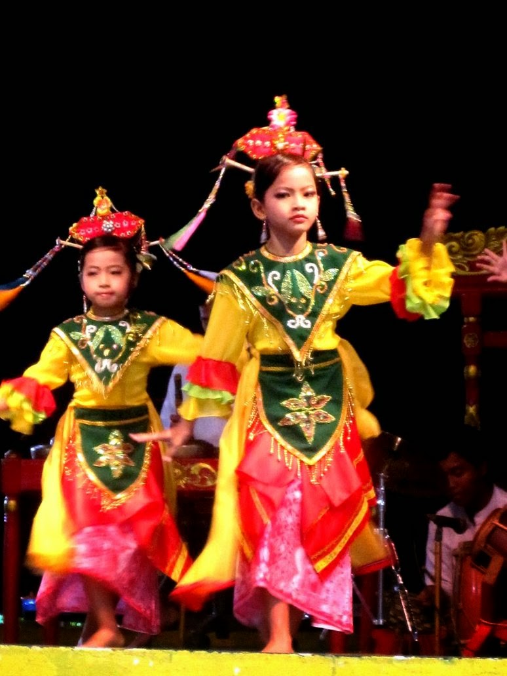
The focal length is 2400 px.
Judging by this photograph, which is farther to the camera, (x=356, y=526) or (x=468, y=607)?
(x=468, y=607)

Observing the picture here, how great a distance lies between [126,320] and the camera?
6.60 m

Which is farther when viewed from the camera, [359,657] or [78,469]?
[78,469]

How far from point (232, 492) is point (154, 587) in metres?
0.84

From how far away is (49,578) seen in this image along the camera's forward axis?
6.53 m

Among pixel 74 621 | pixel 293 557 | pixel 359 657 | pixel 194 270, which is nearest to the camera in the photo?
pixel 359 657

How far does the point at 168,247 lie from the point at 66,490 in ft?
2.32

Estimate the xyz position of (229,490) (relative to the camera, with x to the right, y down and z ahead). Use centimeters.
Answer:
(-6, 37, 574)

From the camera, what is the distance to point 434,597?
7.45m

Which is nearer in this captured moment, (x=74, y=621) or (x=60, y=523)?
(x=60, y=523)

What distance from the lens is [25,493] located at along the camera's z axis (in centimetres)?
798

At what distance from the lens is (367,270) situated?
5832 millimetres

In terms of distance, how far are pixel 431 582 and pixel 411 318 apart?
89.2 inches

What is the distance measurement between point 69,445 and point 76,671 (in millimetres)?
1658

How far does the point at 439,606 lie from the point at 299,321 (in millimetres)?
1888

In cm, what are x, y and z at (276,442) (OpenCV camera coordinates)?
(5, 25, 568)

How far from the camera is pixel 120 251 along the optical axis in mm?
6617

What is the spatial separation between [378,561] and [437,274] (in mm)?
833

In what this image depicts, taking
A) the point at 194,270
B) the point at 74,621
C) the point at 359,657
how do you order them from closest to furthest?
the point at 359,657
the point at 194,270
the point at 74,621

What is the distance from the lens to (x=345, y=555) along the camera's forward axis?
5719 millimetres

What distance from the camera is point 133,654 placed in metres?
4.86

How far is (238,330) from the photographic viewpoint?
5.86 metres

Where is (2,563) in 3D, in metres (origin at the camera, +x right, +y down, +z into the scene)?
(-0.92, 0.82, 8.75)
